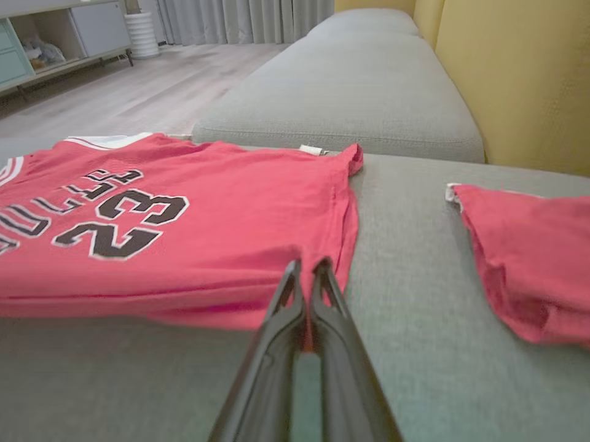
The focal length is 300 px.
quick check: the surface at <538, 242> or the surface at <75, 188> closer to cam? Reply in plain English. Comparing how far the surface at <538, 242> and the surface at <75, 188> are from the camera, the nearer is the surface at <538, 242>.
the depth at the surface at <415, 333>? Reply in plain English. Measured from the camera, the surface at <415, 333> is 17.1 cm away.
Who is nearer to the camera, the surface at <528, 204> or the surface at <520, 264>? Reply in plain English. Of the surface at <528, 204> and the surface at <520, 264>, the one in front from the camera's view is the surface at <520, 264>.
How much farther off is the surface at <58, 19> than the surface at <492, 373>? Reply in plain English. In this image, the surface at <58, 19> is behind the surface at <492, 373> by roughly 204.2 cm.
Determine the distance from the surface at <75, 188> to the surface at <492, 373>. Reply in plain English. A string stretched from the surface at <75, 188> to the surface at <492, 373> would measure 37.2 cm.
